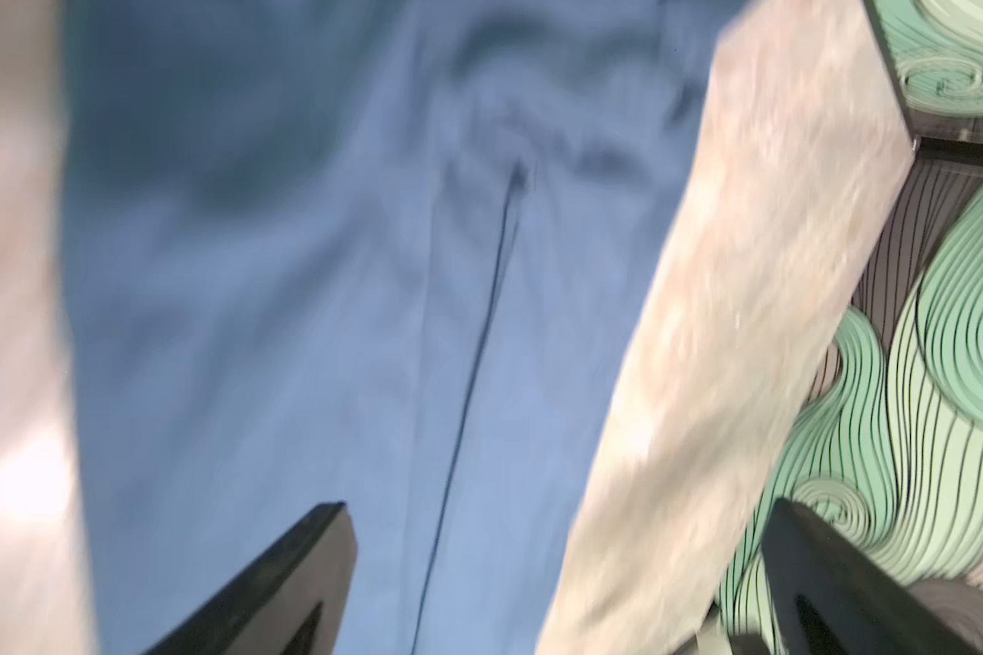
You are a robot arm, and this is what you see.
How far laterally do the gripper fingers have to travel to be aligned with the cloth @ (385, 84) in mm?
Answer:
left by 54
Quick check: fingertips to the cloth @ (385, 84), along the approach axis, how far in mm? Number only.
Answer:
85
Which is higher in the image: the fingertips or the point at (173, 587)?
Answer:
the fingertips
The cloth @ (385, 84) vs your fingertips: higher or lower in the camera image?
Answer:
higher
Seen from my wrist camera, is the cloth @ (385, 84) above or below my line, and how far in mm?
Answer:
up by 76
